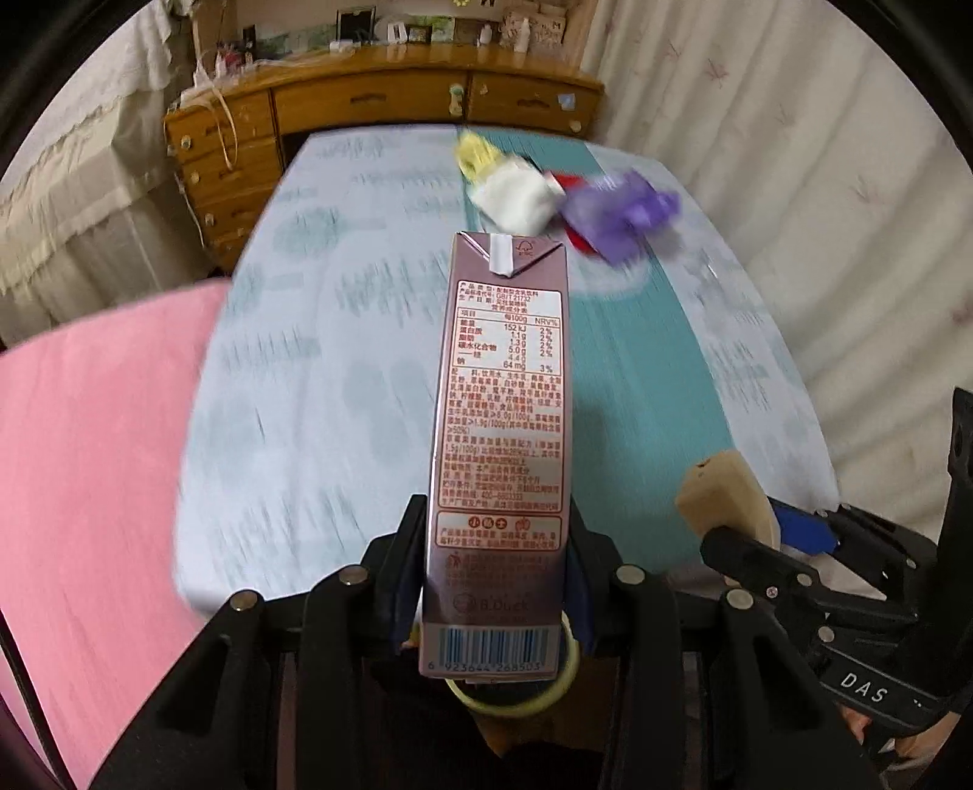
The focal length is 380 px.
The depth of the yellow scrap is 37 centimetres.
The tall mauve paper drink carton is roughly 3 centimetres across.
